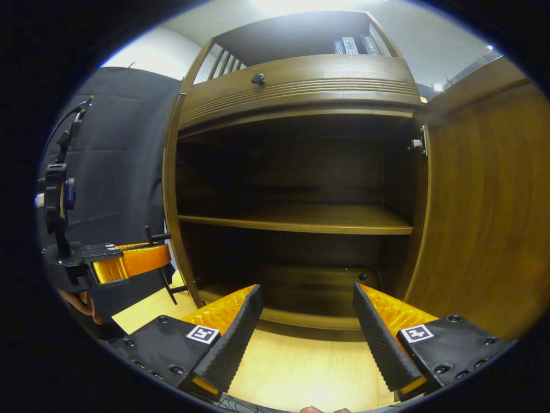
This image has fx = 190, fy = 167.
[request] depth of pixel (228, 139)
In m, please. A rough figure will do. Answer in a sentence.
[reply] Relative to the camera, pixel (228, 139) sits at a depth of 0.51 metres.
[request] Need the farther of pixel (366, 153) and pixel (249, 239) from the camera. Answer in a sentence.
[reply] Of pixel (366, 153) and pixel (249, 239), the camera is farther from pixel (249, 239).
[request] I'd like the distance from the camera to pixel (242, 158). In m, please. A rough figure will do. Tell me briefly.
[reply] Pixel (242, 158) appears at a camera distance of 0.70 metres.
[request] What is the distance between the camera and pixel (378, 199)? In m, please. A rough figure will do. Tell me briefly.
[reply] From the lens, pixel (378, 199) is about 0.55 metres away.
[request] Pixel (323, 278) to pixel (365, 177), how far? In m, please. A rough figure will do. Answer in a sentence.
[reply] The direct distance between pixel (323, 278) and pixel (365, 177) works out to 0.42 metres.
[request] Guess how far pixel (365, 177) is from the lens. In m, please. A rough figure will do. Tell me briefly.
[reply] The camera's distance to pixel (365, 177) comes out to 0.55 metres.
